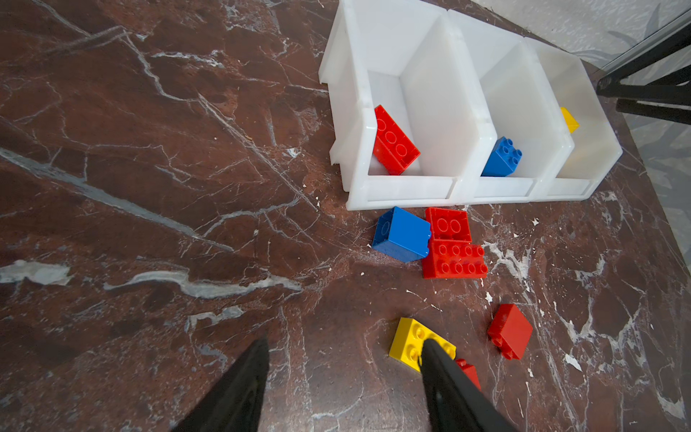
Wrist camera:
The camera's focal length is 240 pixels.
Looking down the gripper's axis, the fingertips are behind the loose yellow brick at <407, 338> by 2.9in.
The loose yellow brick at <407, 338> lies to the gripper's right.
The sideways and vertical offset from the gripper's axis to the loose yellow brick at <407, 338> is 2.1in to the right and 3.4in down.
